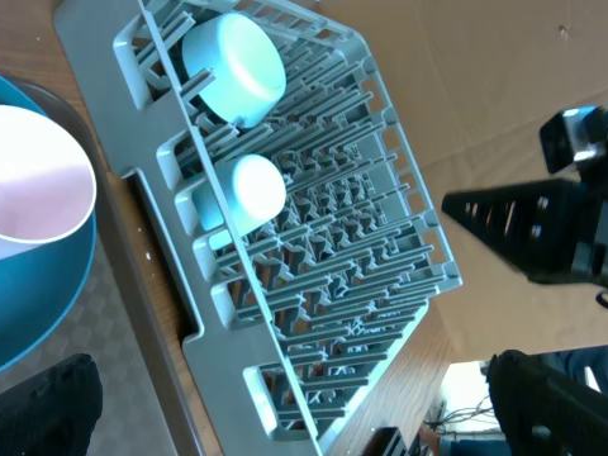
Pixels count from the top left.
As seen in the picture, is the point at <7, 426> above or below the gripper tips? below
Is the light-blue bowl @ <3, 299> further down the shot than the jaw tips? no
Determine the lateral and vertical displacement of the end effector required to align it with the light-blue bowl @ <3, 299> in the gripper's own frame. left by 180 mm; down by 80 mm
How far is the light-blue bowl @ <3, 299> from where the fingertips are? 240 mm
